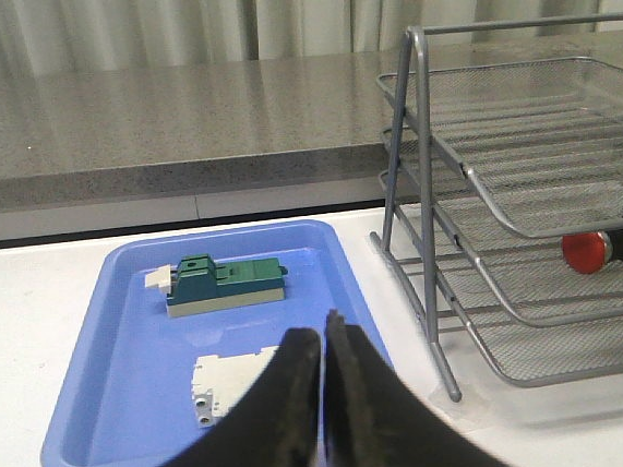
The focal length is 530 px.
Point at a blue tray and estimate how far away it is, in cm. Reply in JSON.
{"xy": [122, 419], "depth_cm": 43.3}
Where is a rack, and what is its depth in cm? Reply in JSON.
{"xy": [520, 155], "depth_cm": 50.0}
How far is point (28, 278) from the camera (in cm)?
63.0
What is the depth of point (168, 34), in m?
1.154
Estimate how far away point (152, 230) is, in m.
0.722
